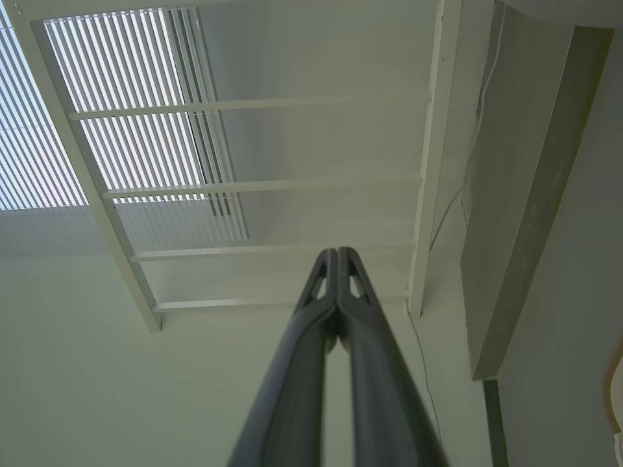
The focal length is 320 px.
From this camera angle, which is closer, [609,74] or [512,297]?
[609,74]

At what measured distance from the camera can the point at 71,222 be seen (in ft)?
3.842

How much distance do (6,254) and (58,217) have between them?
28.7 cm

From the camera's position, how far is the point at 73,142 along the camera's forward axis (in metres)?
0.734

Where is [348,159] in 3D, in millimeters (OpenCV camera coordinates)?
(117, -233, 1002)

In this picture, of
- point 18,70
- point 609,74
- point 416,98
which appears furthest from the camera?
point 18,70

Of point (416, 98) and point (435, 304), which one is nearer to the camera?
point (416, 98)

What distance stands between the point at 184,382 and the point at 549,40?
127.6cm

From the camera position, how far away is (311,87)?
2.938ft

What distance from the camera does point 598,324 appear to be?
1.817 ft

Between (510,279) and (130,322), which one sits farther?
(130,322)

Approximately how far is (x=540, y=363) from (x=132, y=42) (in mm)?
1248

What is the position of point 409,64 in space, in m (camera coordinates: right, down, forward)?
(0.272, -0.468, 0.859)

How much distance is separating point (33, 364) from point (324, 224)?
1100 millimetres

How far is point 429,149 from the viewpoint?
72.6cm

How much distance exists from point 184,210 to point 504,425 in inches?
48.15

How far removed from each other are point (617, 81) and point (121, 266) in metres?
1.182

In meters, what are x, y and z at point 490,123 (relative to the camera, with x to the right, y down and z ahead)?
(0.455, -0.280, 0.778)

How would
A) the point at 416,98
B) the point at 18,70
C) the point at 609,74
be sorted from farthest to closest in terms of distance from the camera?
the point at 18,70 > the point at 416,98 > the point at 609,74

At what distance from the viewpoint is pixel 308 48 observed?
0.845m

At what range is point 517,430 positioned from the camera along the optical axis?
85.0cm

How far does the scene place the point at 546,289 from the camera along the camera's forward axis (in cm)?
70.4

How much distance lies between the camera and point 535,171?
2.014ft
